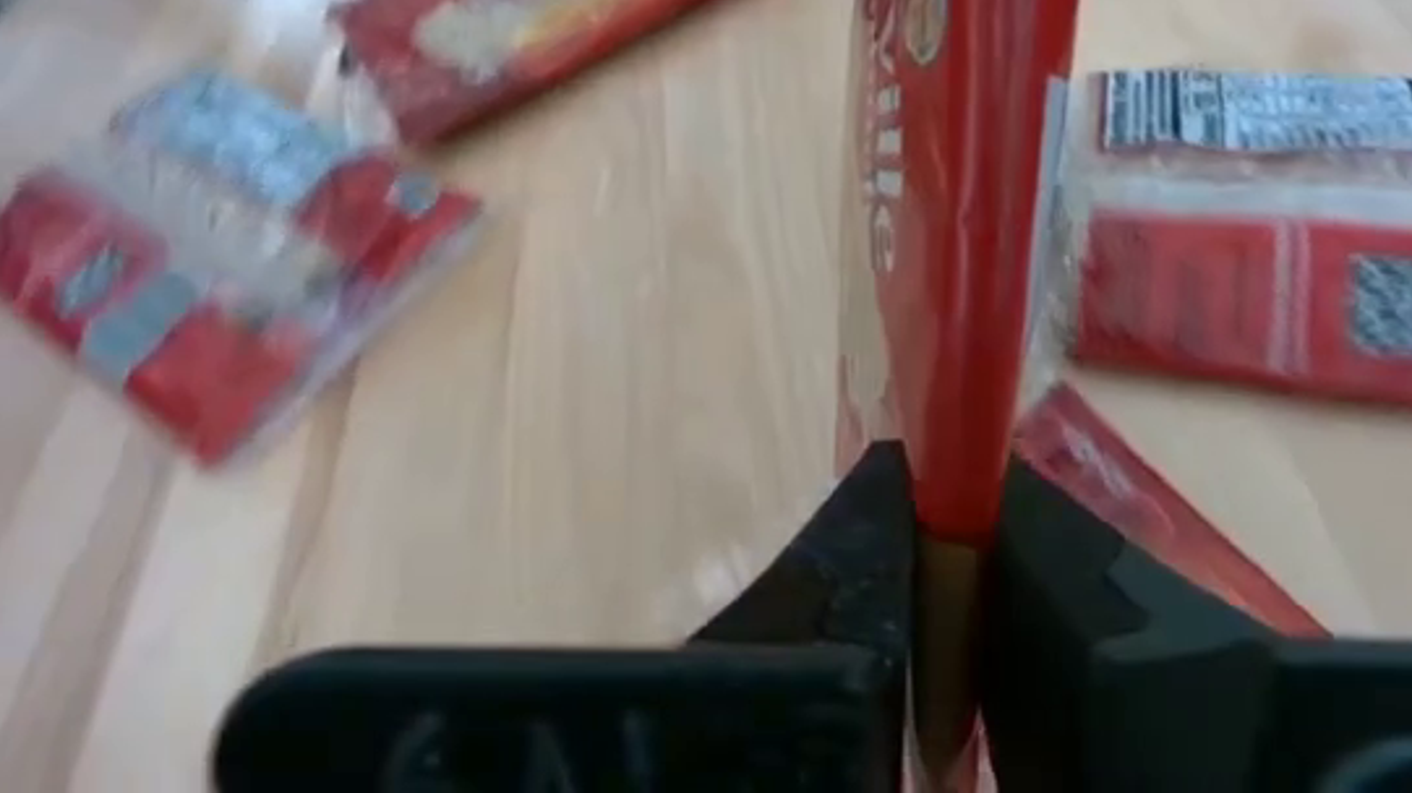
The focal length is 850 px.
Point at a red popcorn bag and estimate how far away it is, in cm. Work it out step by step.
Pixel: (220, 243)
Edges: (90, 366), (324, 132)
Span in the image = sqrt((324 - 90)^2 + (366 - 132)^2) = 331 px
Real span: about 9.5 cm
Distance from the camera = focal length * real span / span in the image = 850 * 9.5 / 331 = 24.4 cm
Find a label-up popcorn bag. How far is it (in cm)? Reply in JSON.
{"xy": [1381, 241], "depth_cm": 19.9}
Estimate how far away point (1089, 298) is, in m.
0.209
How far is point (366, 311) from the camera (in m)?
0.237
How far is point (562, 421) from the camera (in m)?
0.215
